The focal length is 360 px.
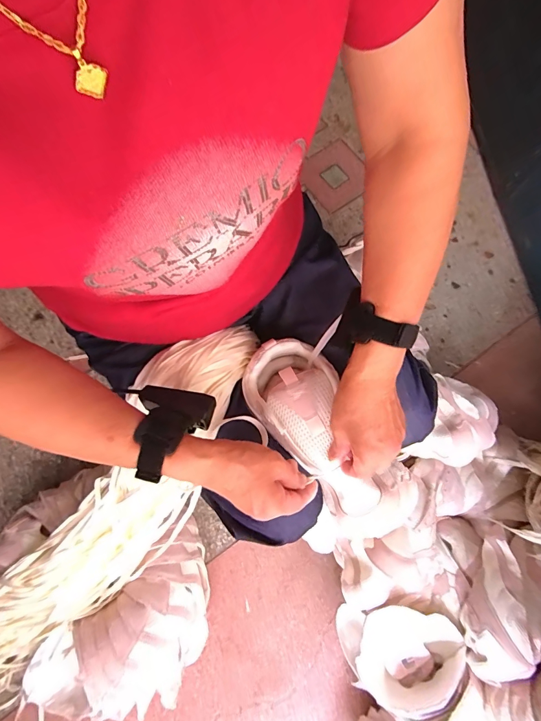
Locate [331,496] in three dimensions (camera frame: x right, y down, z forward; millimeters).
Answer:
(71, 158, 421)

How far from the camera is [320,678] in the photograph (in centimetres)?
73.8

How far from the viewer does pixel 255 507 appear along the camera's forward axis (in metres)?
0.316

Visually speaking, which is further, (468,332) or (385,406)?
(468,332)

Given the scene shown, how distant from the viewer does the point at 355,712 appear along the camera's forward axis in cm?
72.4

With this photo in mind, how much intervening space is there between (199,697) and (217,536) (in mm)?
301

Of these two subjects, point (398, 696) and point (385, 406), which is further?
point (398, 696)

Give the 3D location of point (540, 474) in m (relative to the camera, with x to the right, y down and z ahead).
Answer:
(0.483, 0.205, 0.645)

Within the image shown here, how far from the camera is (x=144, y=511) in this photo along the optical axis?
56.7cm

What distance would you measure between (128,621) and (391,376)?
63.3 centimetres

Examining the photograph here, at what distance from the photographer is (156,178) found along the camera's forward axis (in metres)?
0.181

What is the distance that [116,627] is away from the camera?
2.040 feet

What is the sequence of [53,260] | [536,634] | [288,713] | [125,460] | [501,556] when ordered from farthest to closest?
1. [288,713]
2. [501,556]
3. [536,634]
4. [125,460]
5. [53,260]

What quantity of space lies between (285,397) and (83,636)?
61.1cm

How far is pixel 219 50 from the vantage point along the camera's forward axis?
0.151 meters

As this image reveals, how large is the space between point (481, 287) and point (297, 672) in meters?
0.991

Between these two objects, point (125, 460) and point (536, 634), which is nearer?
point (125, 460)

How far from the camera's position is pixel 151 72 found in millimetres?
156

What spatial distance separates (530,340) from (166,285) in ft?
3.227

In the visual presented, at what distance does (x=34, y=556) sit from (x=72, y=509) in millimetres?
94

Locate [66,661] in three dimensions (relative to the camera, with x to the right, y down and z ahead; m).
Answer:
(-0.403, 0.596, 0.712)

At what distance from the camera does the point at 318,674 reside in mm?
740

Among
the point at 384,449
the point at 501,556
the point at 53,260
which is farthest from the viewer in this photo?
the point at 501,556
